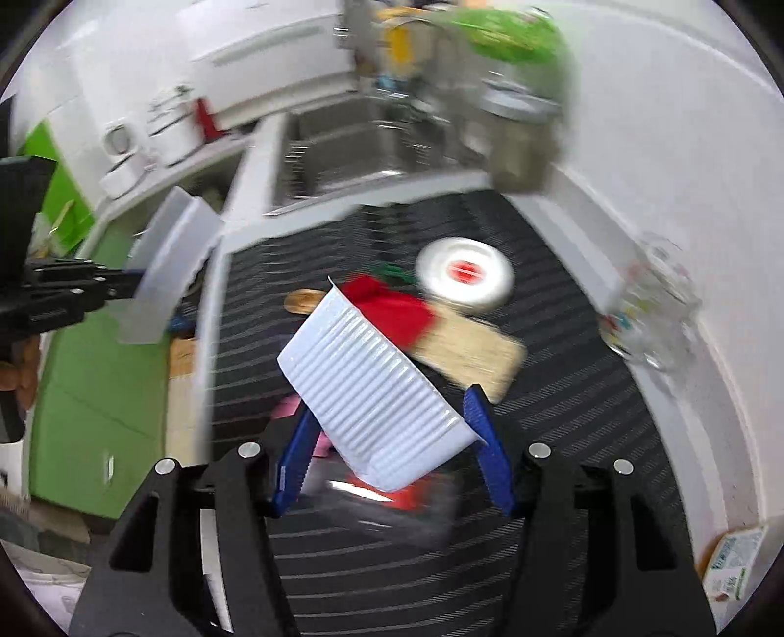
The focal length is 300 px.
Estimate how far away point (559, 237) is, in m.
0.359
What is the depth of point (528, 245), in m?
0.353
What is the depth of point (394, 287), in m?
0.329
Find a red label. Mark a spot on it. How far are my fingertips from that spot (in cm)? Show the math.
Where the fingertips would meet: pixel (394, 400), depth ~ 12.9 cm
Red label: pixel (466, 273), depth ~ 32.5 cm
Ahead = object depth - fingertip depth = 32.5 - 12.9 = 19.6 cm
Right of the fingertips ~ 8.2 cm
Down from the fingertips ~ -8.5 cm
Total distance = sqrt(ahead**2 + right**2 + down**2) = sqrt(19.6**2 + 8.2**2 + (-8.5)**2) = 22.9 cm
